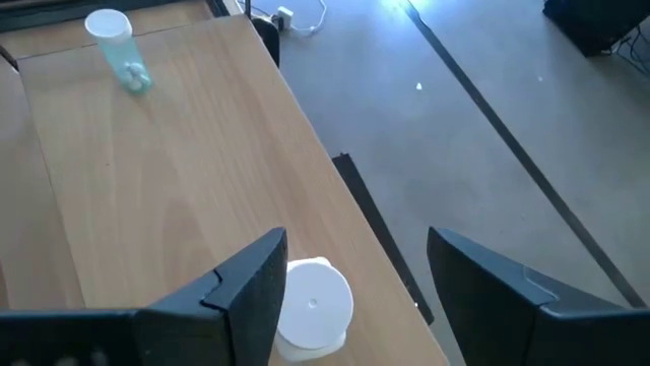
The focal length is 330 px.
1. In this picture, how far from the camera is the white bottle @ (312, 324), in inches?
I'd say 5.9 inches.
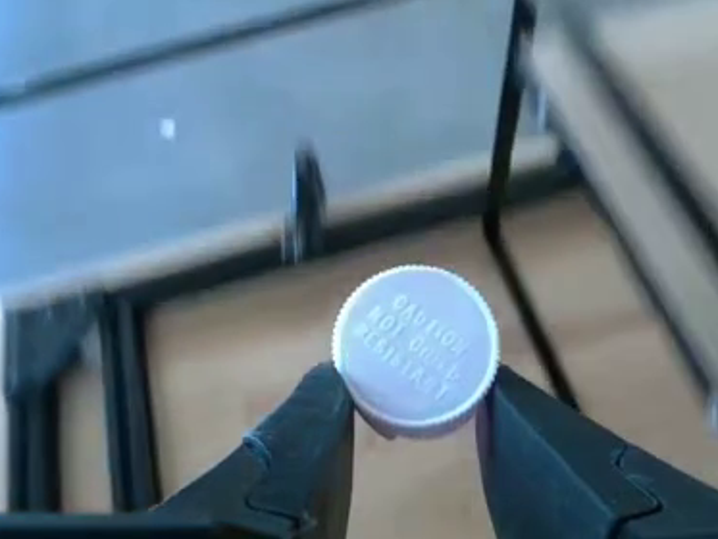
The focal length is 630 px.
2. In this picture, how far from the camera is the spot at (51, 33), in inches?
I'd say 76.1 inches.
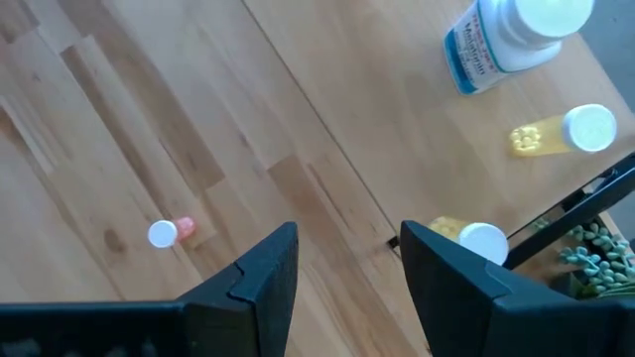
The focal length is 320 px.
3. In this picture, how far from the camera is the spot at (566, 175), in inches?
I'd say 9.3 inches.
